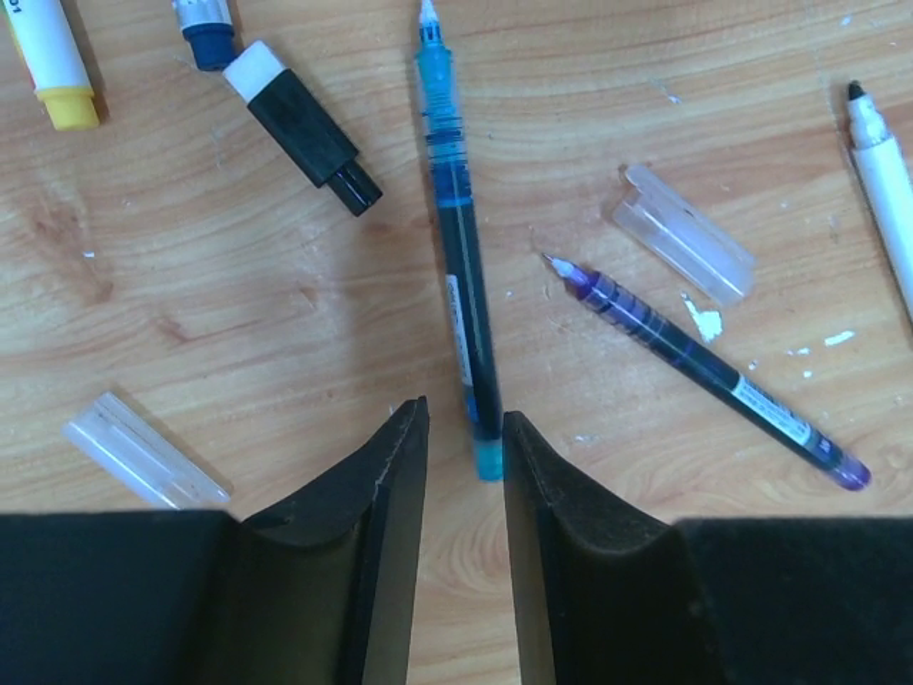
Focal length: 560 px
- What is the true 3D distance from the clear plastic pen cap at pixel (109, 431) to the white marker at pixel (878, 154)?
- roughly 21 cm
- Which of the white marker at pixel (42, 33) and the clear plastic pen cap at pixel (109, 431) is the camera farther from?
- the clear plastic pen cap
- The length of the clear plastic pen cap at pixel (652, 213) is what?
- roughly 4 cm
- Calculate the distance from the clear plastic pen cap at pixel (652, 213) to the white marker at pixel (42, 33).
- roughly 14 cm
